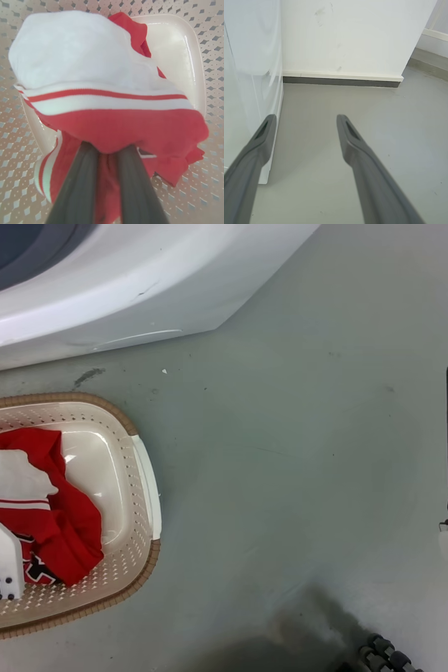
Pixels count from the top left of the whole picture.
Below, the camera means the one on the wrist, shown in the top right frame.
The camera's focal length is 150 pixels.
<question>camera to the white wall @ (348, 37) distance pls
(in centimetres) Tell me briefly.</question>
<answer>The camera sees the white wall @ (348, 37) at a depth of 77.1cm.</answer>
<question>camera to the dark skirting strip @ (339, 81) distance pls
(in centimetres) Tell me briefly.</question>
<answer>The camera sees the dark skirting strip @ (339, 81) at a depth of 92.7cm.</answer>
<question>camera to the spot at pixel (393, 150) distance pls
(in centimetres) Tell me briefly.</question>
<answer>The camera sees the spot at pixel (393, 150) at a depth of 65.5cm.</answer>
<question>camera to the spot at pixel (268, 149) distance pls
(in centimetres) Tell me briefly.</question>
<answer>The camera sees the spot at pixel (268, 149) at a depth of 8.2cm.</answer>
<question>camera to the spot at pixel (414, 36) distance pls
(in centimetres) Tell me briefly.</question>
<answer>The camera sees the spot at pixel (414, 36) at a depth of 82.2cm.</answer>
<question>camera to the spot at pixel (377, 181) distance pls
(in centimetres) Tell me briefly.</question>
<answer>The camera sees the spot at pixel (377, 181) at a depth of 7.2cm.</answer>
